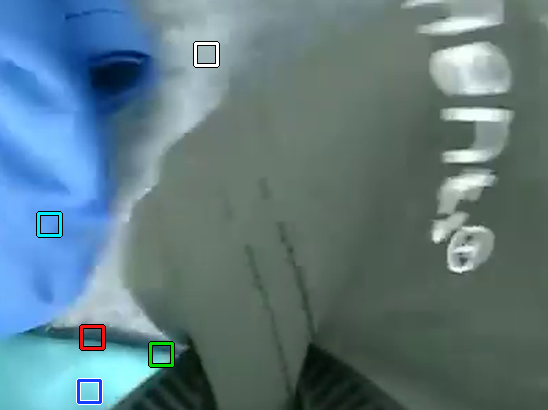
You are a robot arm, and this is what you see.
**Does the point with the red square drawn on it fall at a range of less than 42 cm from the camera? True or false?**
true

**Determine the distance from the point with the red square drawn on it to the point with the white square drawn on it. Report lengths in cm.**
roughly 9.6 cm

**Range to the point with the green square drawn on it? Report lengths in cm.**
roughly 19.9 cm

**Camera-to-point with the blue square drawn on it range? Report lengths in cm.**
roughly 19.3 cm

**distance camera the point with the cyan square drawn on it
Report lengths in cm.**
roughly 15.3 cm

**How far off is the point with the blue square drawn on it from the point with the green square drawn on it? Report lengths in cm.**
roughly 2.4 cm

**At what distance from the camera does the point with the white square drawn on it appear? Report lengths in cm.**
roughly 18.1 cm

